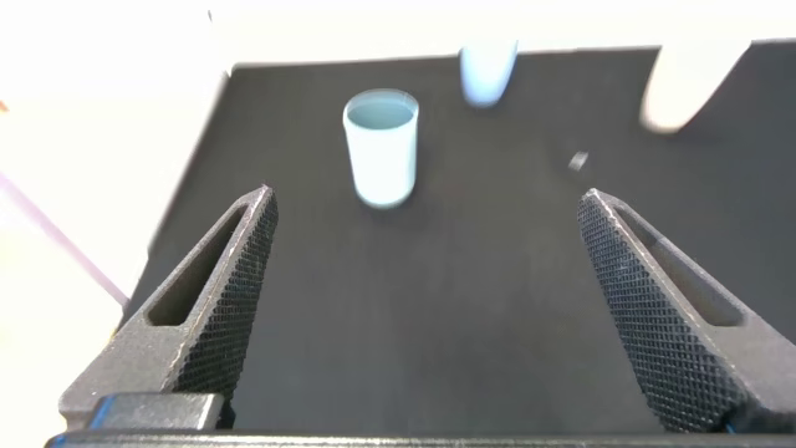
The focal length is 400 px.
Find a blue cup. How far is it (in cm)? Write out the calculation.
Pixel: (489, 71)
Opposite edges: (488, 41), (490, 105)
Span in the image = √((490 - 488)² + (105 - 41)²) = 64 px
True span ≈ 8.7 cm
Distance = focal length × true span / span in the image = 400 × 8.7 / 64 = 54.4 cm
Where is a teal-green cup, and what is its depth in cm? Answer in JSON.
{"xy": [381, 147], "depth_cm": 36.9}
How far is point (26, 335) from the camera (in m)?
0.34
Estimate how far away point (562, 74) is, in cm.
62.8
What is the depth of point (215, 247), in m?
0.10
